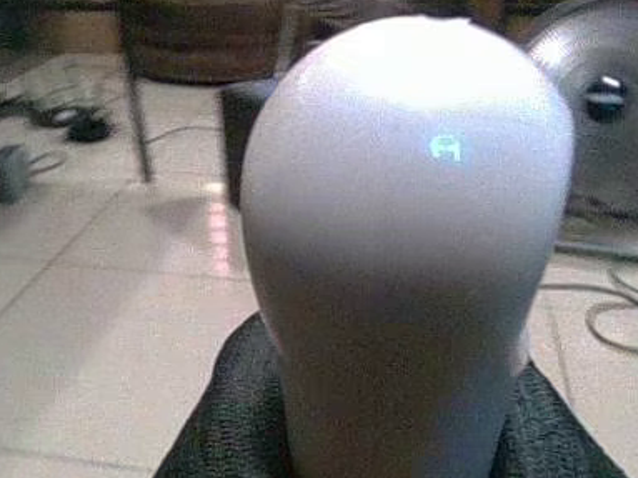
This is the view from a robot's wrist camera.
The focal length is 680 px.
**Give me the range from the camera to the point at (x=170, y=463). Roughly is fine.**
~0.06 m

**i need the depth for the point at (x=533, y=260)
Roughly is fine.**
~0.06 m

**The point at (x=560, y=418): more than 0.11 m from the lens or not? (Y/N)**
N

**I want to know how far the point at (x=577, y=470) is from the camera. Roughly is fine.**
~0.06 m

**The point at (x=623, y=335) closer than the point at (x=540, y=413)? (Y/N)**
N

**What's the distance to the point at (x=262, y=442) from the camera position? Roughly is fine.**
~0.06 m

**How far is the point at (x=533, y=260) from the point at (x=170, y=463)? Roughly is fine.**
~0.04 m

